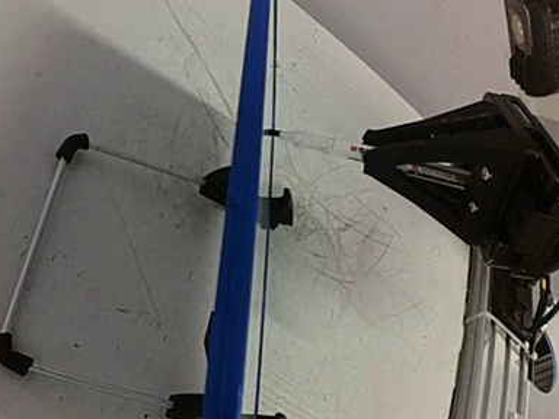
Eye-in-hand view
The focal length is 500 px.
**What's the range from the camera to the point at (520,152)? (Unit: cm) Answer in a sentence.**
The range from the camera to the point at (520,152) is 22.7 centimetres.

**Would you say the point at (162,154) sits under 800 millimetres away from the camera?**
yes

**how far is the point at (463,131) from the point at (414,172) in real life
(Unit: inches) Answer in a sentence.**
The point at (414,172) and the point at (463,131) are 1.4 inches apart.

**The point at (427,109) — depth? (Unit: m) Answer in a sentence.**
The point at (427,109) lies at roughly 0.676 metres from the camera.

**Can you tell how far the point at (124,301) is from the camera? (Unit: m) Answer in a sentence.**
From the viewpoint of this photo, the point at (124,301) is 0.276 metres away.

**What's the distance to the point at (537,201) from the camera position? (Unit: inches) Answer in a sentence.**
The distance between the lens and the point at (537,201) is 8.9 inches.

